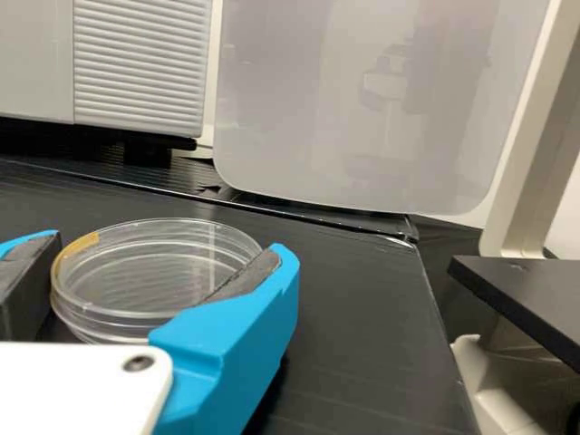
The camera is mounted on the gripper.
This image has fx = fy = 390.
In this image, which is closer: the surface at x=372, y=361 or the surface at x=530, y=13?
the surface at x=372, y=361
For this image, determine the depth of the surface at x=293, y=19.
about 9.4 inches
Is the surface at x=342, y=82 less than 5 inches out from the lens?
no
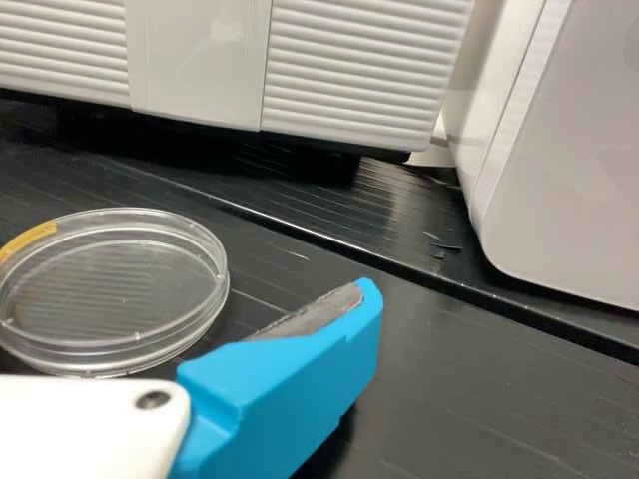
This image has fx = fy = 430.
In this image, which is closer: the surface at x=620, y=75 or the surface at x=568, y=260?
the surface at x=620, y=75
For this image, determine the depth of the surface at x=560, y=41.
about 7.1 inches
Is the surface at x=9, y=189 less than 5 inches out from the lens?
no
